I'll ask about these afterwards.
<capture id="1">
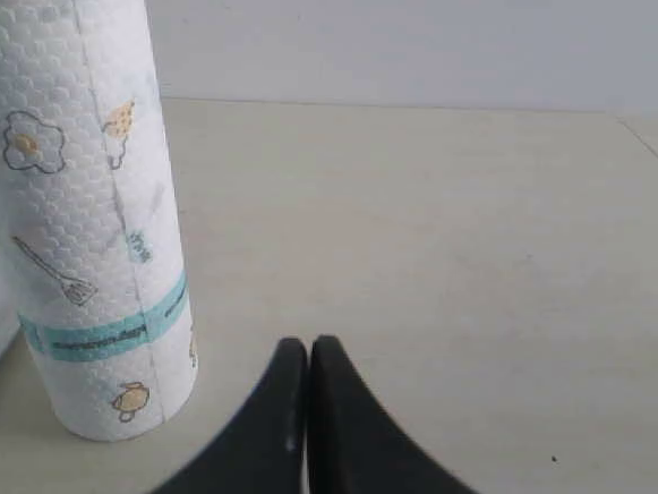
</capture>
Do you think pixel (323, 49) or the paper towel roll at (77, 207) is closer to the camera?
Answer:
That would be the paper towel roll at (77, 207).
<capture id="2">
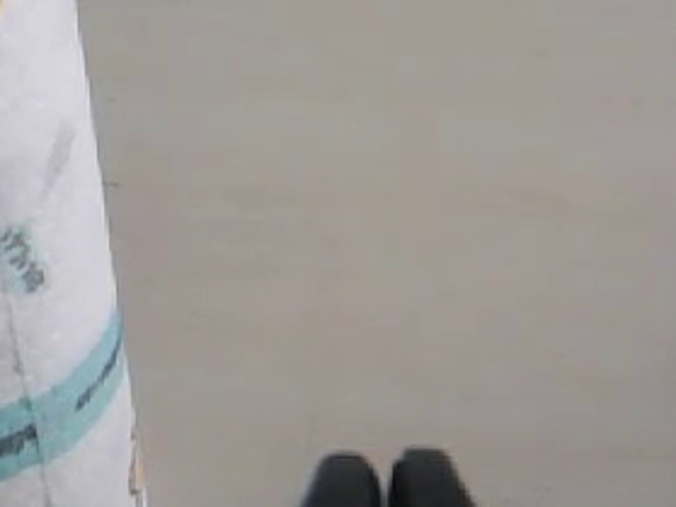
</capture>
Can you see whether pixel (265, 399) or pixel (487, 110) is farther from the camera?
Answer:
Pixel (487, 110) is further.
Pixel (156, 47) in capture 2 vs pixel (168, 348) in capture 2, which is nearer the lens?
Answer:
Pretty sure it's pixel (168, 348) in capture 2.
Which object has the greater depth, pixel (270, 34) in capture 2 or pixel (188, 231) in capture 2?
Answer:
Pixel (270, 34) in capture 2 is deeper.
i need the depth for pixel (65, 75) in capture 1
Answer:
About 7.4 in.
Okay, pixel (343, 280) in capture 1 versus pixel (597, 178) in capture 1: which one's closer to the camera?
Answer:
Pixel (343, 280) in capture 1.
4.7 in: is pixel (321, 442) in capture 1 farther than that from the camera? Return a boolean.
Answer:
false
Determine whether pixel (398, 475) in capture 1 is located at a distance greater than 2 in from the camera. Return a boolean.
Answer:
true
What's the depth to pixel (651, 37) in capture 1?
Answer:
Around 24.2 in.
